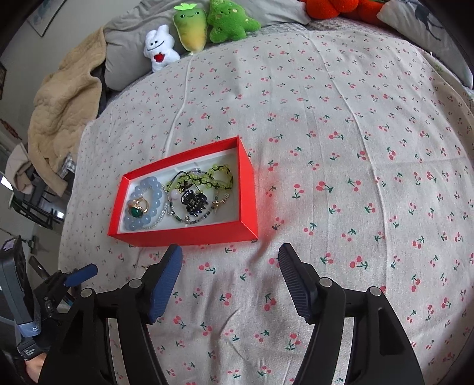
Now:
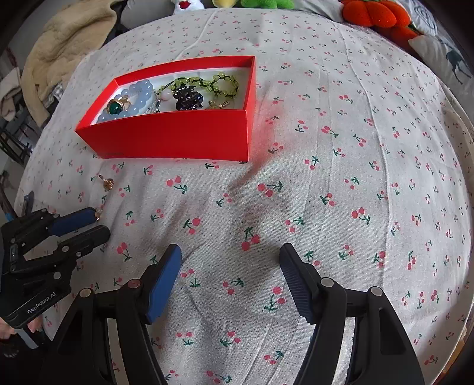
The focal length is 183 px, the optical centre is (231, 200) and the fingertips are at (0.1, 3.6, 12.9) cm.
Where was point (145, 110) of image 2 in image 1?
[162, 212]
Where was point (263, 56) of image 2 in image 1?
[248, 111]
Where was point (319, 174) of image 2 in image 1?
[318, 237]
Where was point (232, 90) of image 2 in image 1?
[228, 182]
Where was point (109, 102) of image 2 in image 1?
[128, 204]
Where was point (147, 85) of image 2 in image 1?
[155, 183]
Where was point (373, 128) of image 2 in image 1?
[367, 163]
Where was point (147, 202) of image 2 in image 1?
[188, 284]
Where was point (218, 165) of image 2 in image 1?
[235, 248]
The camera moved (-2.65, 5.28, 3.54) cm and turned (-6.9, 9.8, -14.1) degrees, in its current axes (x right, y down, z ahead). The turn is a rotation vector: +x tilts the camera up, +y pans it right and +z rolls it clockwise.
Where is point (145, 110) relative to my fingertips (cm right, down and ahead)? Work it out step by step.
Same point in image 1: (162, 212)
Lens distortion: too large to triangulate
Depth ~ 14.8 cm
Right of the camera ~ -8.4 cm
Down from the camera ~ -8.7 cm
Offset = (right, down, depth) - fingertips = (-8.4, -8.7, 14.8) - (0.1, 3.6, 12.9) = (-8.5, -12.3, 1.9) cm
Is that point where the fingertips would close? no
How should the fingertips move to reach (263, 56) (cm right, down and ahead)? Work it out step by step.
Same point in image 1: (248, 111)
Lens distortion: too large to triangulate
Depth ~ 20.1 cm
Right of the camera ~ 4.6 cm
Down from the camera ~ -20.9 cm
Offset = (right, down, depth) - fingertips = (4.6, -20.9, 20.1) - (0.1, 3.6, 12.9) = (4.5, -24.5, 7.2) cm
Is that point where the fingertips would close? no
